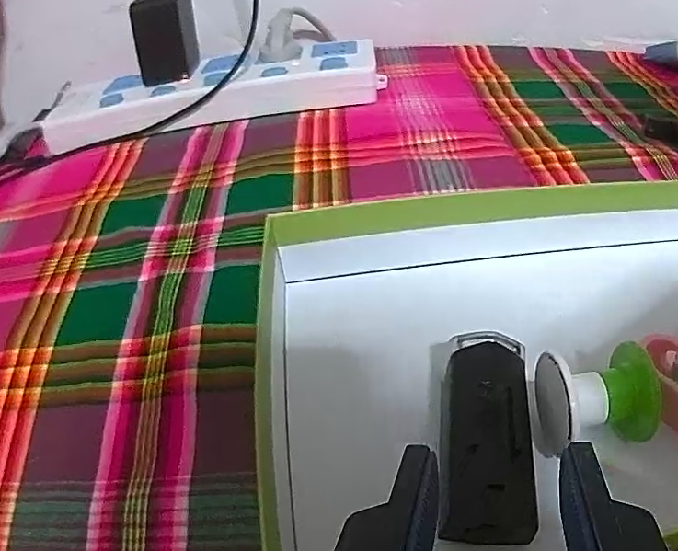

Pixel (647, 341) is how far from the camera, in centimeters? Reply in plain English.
It's 17.2 cm away.

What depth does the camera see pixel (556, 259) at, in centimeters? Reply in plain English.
Around 23.3 cm.

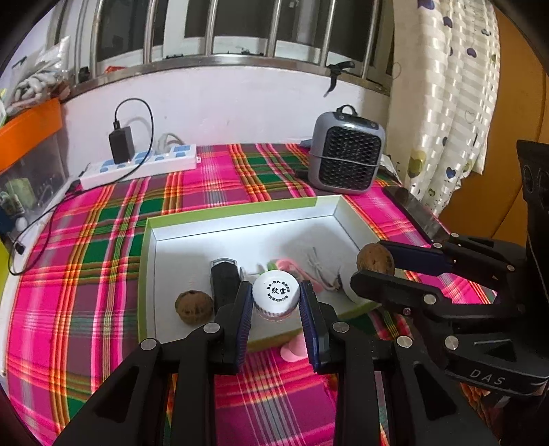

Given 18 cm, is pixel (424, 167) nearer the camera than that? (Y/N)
N

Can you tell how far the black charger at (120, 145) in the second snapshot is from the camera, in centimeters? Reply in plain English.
Its depth is about 29.1 cm.

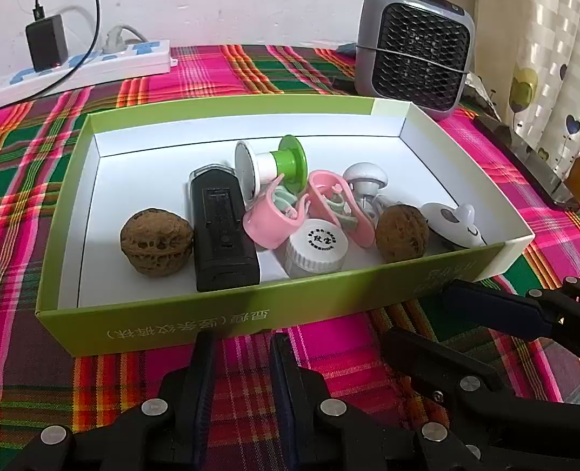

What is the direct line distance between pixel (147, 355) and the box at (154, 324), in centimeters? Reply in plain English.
About 2.3 cm.

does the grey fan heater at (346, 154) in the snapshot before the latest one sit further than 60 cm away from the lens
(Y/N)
N

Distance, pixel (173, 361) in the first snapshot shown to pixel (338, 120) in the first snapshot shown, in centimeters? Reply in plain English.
Best guess: 20.4 cm.

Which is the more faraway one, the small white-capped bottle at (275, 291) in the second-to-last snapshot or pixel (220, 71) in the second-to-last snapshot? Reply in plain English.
pixel (220, 71) in the second-to-last snapshot

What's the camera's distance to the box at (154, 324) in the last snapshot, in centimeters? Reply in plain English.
Somewhere near 10.3 cm.

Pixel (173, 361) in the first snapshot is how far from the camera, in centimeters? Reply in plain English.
The depth is 21.6 cm.

